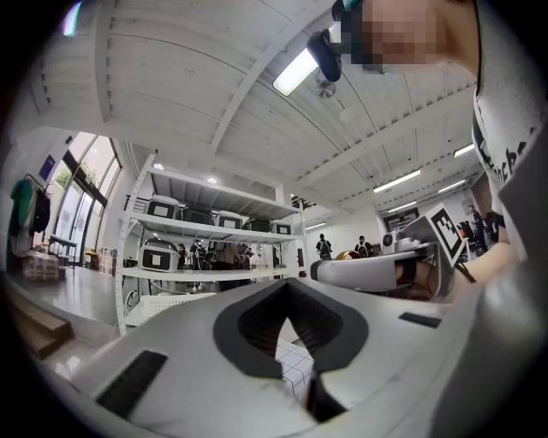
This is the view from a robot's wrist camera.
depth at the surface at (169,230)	1097 mm
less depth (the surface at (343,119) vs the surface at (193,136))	The surface at (343,119)
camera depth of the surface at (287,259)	2022 mm
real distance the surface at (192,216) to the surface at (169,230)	377 mm
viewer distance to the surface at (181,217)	1020 mm
